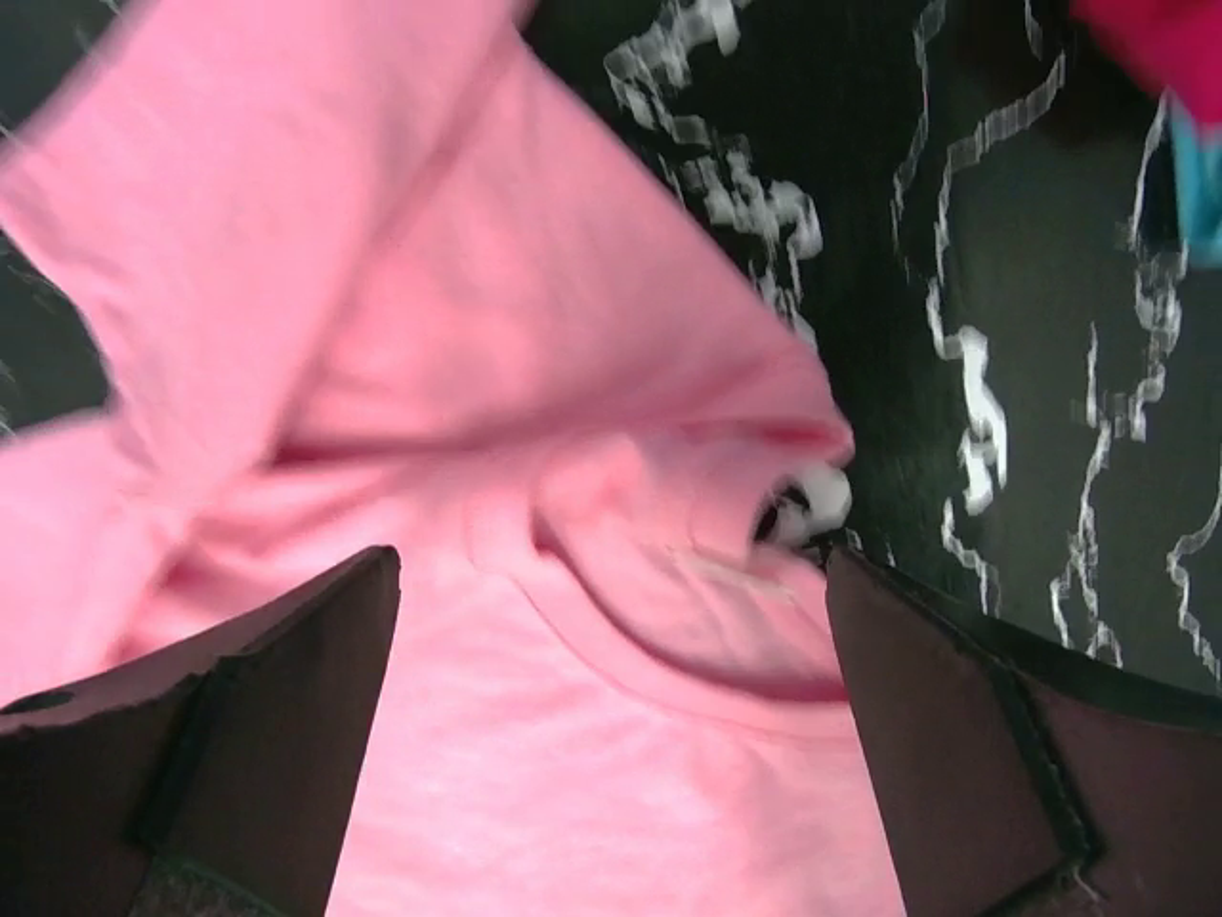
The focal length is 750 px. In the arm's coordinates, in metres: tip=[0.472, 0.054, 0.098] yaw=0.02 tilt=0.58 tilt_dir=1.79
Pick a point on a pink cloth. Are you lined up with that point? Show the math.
Pink cloth: at (396, 306)
Spot straight below the gripper: (633, 494)
Offset right in the image ≈ -0.074 m
Offset up in the image ≈ 0.042 m
Image right, in the arm's axes = (cos(yaw), sin(yaw)) = (cos(0.02), sin(0.02)) = (1.000, 0.020)
Image up, in the arm's axes = (-sin(yaw), cos(yaw)) = (-0.020, 1.000)
Move = offset right * image right + offset up * image up = -0.074 * (1.000, 0.020) + 0.042 * (-0.020, 1.000) = (-0.075, 0.041) m
Goal = tip + move = (0.472, 0.054) + (-0.075, 0.041) = (0.397, 0.095) m
Length of the move = sqrt((-0.075)^2 + 0.041^2) = 0.085 m
Lined up (within 0.02 m)? 0.085 >= 0.02, so no
